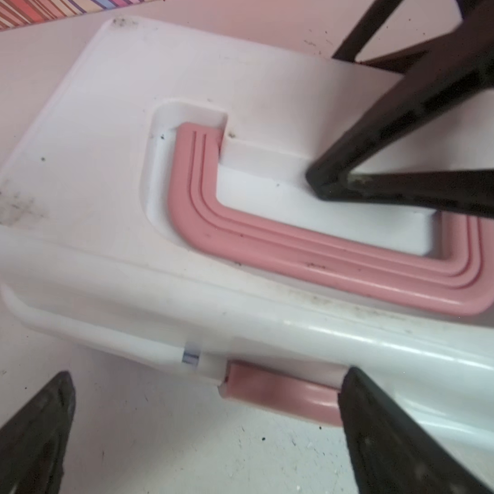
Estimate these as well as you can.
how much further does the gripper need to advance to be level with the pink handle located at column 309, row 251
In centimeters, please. ~2.8 centimeters.
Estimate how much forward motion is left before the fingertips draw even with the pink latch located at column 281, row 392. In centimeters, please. ~1.6 centimeters.
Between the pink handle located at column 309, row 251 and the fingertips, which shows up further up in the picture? The pink handle located at column 309, row 251.
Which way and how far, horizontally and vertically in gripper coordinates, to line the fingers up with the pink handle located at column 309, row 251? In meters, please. Right by 0.038 meters, up by 0.029 meters.
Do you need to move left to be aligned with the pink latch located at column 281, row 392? No.
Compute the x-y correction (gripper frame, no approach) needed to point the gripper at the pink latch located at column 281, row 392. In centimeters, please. Right by 3.0 centimeters, down by 2.3 centimeters.
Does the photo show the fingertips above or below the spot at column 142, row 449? Above.
